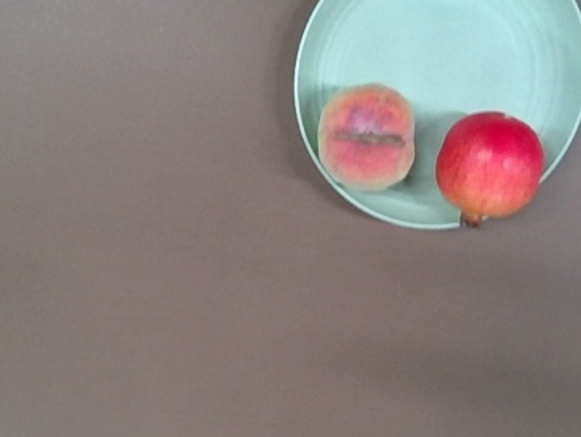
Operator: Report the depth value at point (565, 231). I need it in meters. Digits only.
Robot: 0.536
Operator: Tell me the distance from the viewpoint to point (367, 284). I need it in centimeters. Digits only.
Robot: 54.7
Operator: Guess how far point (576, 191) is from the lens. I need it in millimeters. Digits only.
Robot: 529
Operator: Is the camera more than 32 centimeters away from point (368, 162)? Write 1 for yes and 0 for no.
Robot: 1
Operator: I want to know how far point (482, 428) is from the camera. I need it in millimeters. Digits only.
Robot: 574
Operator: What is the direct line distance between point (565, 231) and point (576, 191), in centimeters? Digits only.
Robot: 3.5
